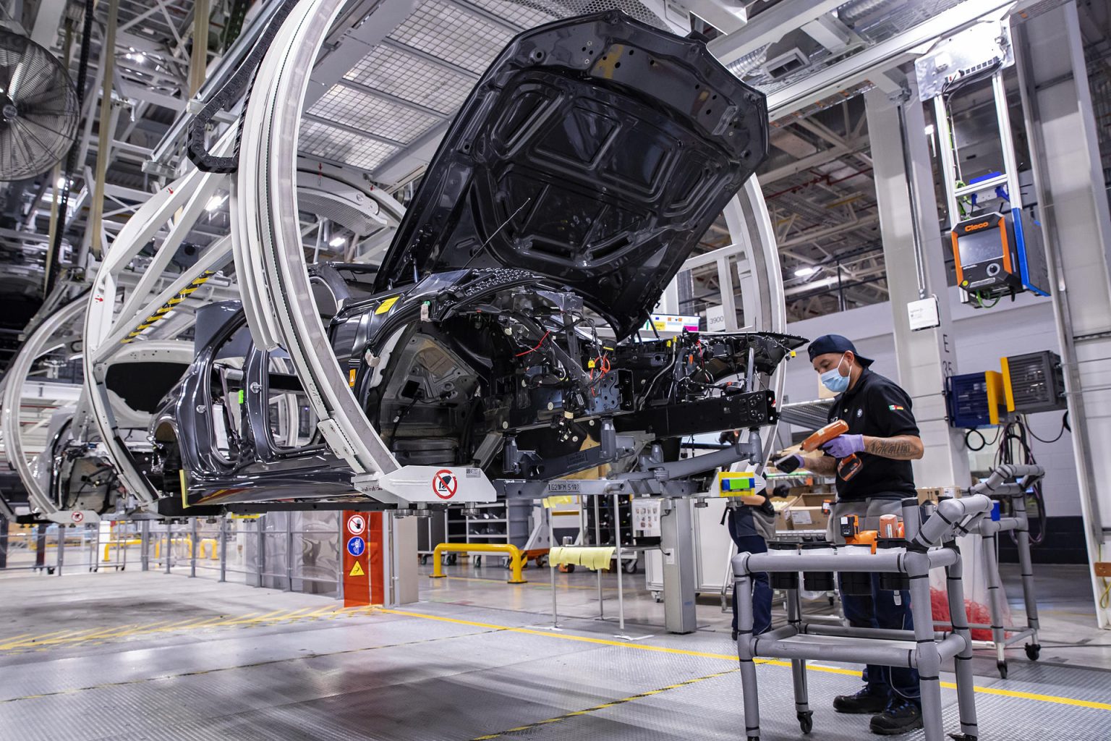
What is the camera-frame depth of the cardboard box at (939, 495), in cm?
633.2
